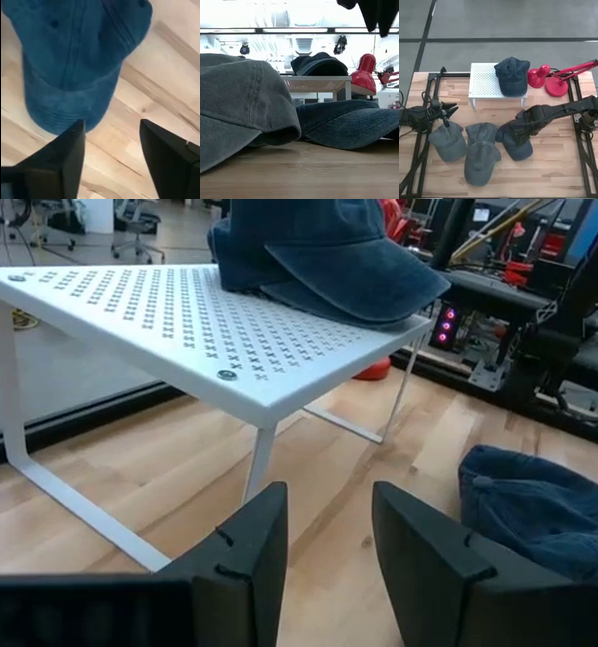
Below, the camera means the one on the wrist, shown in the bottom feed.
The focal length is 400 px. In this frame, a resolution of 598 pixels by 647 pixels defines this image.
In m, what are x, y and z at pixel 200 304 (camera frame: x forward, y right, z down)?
(0.282, -0.068, -0.083)

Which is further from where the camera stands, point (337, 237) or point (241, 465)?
point (241, 465)

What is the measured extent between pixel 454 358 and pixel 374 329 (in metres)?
0.530

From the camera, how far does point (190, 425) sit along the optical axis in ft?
1.415

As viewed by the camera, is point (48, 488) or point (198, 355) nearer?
point (198, 355)

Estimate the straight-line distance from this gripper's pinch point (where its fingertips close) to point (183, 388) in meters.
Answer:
0.107

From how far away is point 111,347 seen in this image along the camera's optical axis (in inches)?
8.08

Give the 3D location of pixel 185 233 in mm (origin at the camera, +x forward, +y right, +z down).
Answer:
(4056, -1138, -1917)

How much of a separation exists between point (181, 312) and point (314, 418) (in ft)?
0.894

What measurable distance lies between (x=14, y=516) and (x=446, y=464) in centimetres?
41.7

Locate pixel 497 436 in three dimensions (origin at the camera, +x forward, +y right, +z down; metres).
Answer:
(0.562, 0.277, 0.018)

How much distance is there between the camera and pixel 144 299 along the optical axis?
262 mm

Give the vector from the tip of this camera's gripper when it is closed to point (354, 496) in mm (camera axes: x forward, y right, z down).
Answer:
(271, 43, 49)

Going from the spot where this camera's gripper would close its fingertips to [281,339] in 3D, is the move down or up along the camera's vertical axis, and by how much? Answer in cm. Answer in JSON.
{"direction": "up", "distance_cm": 7.2}

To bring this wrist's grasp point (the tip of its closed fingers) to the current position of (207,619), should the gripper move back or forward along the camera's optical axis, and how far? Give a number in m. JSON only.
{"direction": "back", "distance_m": 0.068}

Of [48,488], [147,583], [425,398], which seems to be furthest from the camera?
[425,398]

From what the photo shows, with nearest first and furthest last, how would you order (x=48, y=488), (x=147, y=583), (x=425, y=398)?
(x=147, y=583)
(x=48, y=488)
(x=425, y=398)

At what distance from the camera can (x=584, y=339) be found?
913 mm

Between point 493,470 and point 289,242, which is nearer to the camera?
point 289,242

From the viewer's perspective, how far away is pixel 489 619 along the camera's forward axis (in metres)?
0.054

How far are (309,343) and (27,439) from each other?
25.7cm

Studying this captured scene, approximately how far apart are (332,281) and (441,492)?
0.241 m

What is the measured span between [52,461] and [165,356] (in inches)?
8.56

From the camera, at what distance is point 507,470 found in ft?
1.279

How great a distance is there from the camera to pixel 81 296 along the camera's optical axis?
9.43 inches

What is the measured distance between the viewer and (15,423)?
1.019 ft

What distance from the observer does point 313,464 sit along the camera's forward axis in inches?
16.32
